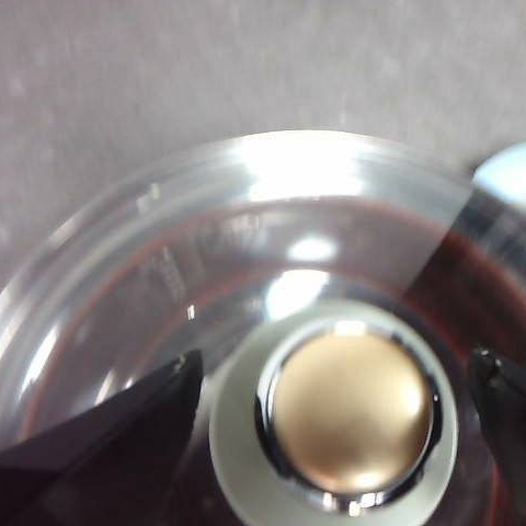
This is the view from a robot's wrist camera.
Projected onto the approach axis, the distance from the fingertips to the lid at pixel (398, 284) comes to 13 cm.
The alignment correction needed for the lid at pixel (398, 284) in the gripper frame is 3 cm to the right and 3 cm down.
